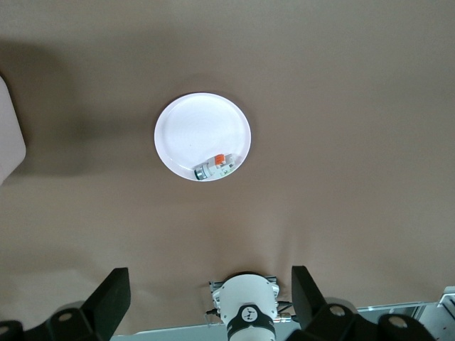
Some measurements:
> If the end effector wanted to touch the plate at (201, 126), how should it shift along each of its own axes in mm?
left by 38 millimeters, then up by 104 millimeters, then forward by 380 millimeters
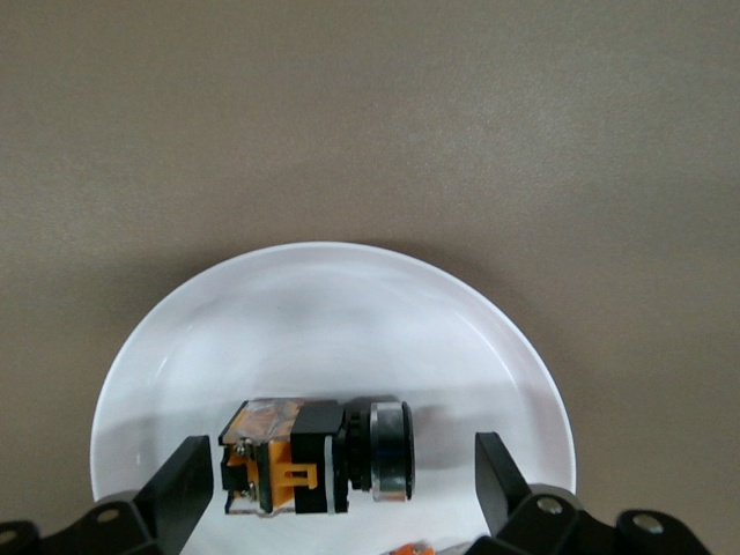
> If the end effector wanted to touch the plate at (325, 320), how should it shift along each of its own axes in mm?
left by 7 millimeters, then up by 42 millimeters, then forward by 17 millimeters
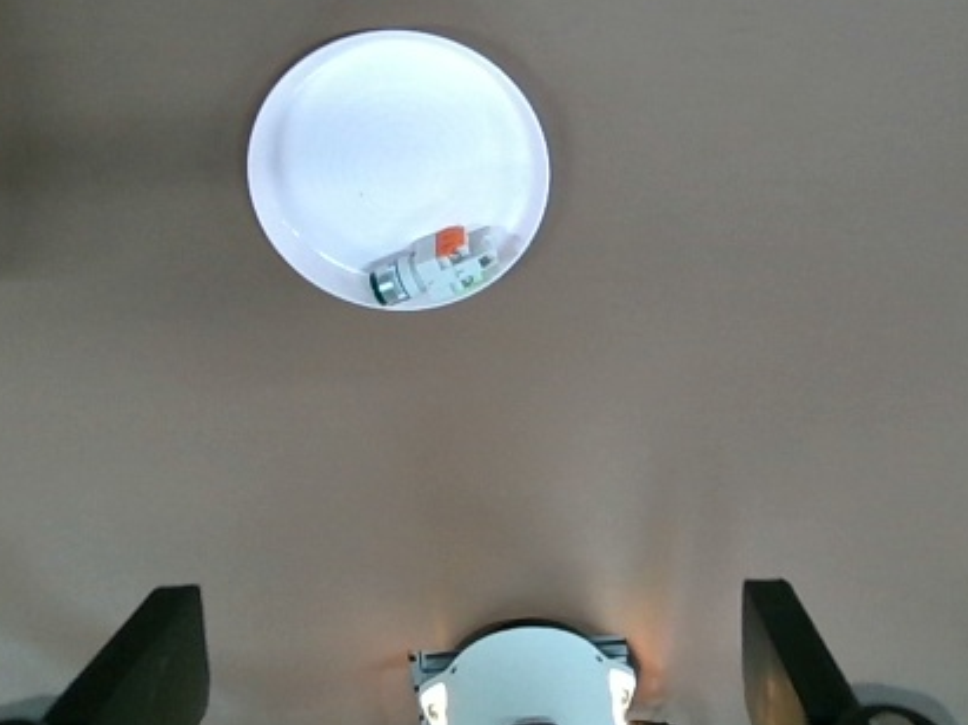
> If the end effector wanted to touch the plate at (396, 135), how should it shift along each of its own axes in mm?
left by 71 millimeters, then up by 94 millimeters, then forward by 416 millimeters
